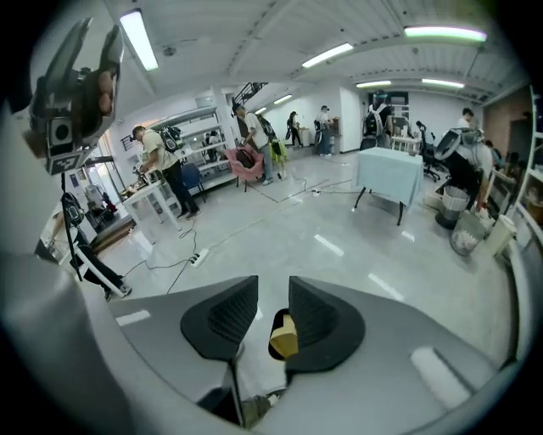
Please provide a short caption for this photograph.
A wide-angle view from a gripper shows several people working in a bright room with a glossy floor.
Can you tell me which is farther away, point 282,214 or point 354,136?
Point 354,136.
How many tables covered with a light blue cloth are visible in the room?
One table
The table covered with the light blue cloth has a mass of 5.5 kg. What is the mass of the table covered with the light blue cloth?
5.5 kg
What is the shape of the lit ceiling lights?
Long and rectangular
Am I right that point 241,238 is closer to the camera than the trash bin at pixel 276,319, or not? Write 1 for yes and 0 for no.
0
